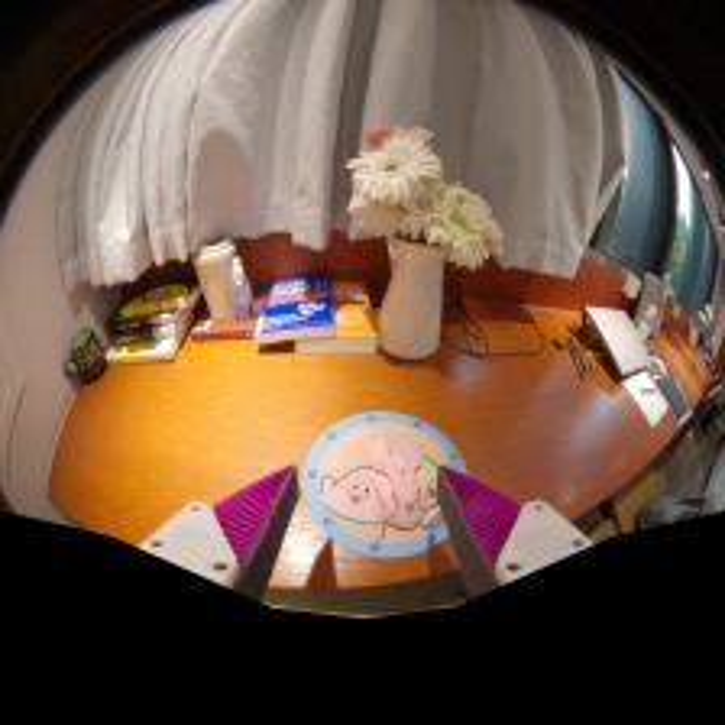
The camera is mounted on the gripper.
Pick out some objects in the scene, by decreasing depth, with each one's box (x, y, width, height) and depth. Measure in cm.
black cable: [443, 269, 104, 90]; 61.9 cm
blue book: [256, 272, 81, 71]; 52.2 cm
red book: [191, 298, 71, 42]; 51.6 cm
orange book: [295, 282, 84, 71]; 51.2 cm
clear plastic bottle: [230, 256, 22, 64]; 48.3 cm
white vase: [379, 240, 68, 119]; 47.0 cm
white paper cup: [191, 240, 45, 77]; 44.8 cm
round blue placemat: [304, 411, 162, 149]; 37.0 cm
white flower: [350, 197, 58, 39]; 35.8 cm
white flower: [424, 184, 78, 85]; 32.6 cm
white flower: [395, 126, 39, 20]; 30.0 cm
white flower: [346, 136, 97, 71]; 28.5 cm

